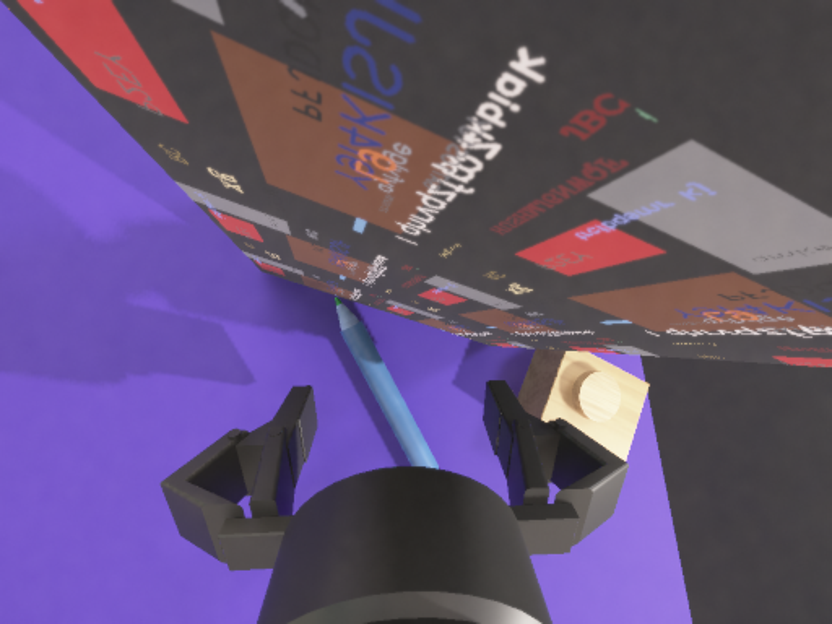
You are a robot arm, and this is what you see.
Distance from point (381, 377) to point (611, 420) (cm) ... 14.0
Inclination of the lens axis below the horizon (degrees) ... 75
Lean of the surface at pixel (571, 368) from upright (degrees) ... 89
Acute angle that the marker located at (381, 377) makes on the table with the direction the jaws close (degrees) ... 63
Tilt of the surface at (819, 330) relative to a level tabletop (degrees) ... 90
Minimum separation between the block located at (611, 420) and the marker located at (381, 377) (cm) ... 5.3
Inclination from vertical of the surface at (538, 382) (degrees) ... 0
